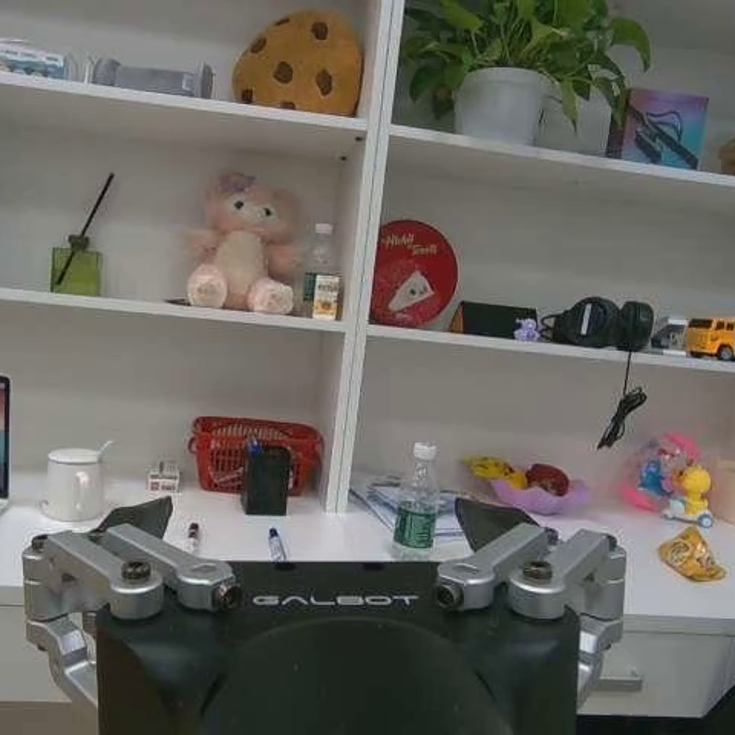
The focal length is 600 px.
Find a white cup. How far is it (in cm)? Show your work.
Location: (75, 489)
Edges: (48, 485), (103, 485)
Apparent size = 103 - 48 = 55 px
Real size: about 8.1 cm
Distance = focal length * real size / apparent size = 600 * 8.1 / 55 = 88.4 cm
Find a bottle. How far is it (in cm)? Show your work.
Location: (420, 489)
Edges: (400, 499), (436, 504)
Apparent size = sqrt((436 - 400)^2 + (504 - 499)^2) = 36 px
Real size: about 5.5 cm
Distance = focal length * real size / apparent size = 600 * 5.5 / 36 = 91.7 cm
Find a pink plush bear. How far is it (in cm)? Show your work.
Location: (247, 251)
Edges: (190, 236), (298, 247)
Apparent size = sqrt((298 - 190)^2 + (247 - 236)^2) = 109 px
Real size: about 21.0 cm
Distance = focal length * real size / apparent size = 600 * 21.0 / 109 = 115.6 cm
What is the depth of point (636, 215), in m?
1.33
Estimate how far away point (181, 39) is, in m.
1.19
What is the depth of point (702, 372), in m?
1.33
